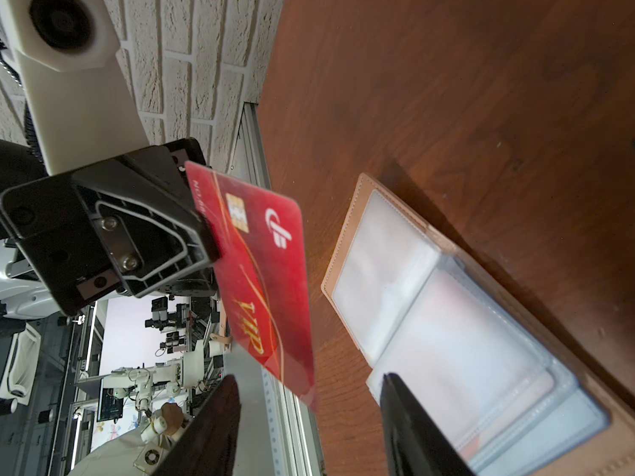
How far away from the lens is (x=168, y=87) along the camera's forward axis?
19.80 inches

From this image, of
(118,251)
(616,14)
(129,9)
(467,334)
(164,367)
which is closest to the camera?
(616,14)

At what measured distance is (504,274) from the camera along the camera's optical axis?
12.6cm

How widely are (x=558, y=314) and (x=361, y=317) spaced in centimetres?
11.8

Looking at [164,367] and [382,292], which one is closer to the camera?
[382,292]

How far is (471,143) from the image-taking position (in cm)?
13.8

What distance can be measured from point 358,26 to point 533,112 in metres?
0.16

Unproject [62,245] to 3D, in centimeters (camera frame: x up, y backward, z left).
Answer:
(-0.4, -15.5, 14.1)

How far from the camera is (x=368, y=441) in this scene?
218 mm

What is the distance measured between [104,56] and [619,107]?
0.726 ft

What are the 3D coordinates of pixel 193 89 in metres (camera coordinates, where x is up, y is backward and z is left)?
(0.259, -0.517, 0.230)

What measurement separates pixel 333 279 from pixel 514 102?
167 millimetres

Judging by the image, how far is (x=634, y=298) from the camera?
9.1cm

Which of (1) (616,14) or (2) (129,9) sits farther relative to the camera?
(2) (129,9)

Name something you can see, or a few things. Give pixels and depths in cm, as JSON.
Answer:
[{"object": "card holder", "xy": [448, 331], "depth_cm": 14.6}]

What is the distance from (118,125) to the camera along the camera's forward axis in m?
0.17

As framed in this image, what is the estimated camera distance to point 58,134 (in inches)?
5.89

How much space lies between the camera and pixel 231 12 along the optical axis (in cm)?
43.3
